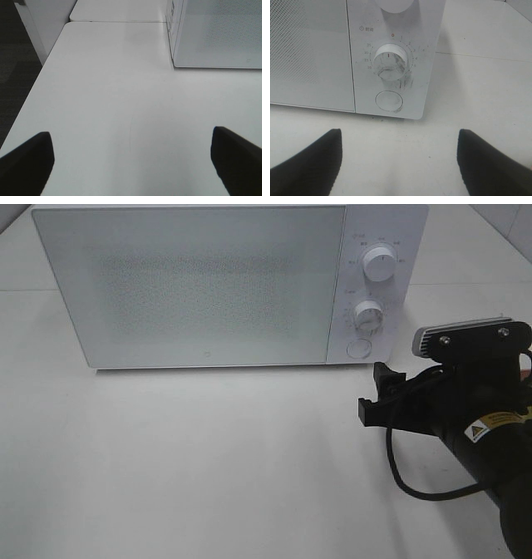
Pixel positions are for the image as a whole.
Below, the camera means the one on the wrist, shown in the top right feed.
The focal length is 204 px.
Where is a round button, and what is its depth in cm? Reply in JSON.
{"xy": [389, 100], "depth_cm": 26.8}
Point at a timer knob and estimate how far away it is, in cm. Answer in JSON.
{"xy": [390, 61], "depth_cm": 21.2}
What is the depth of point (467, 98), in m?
0.363
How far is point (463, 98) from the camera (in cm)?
36.1
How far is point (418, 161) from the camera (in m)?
0.253
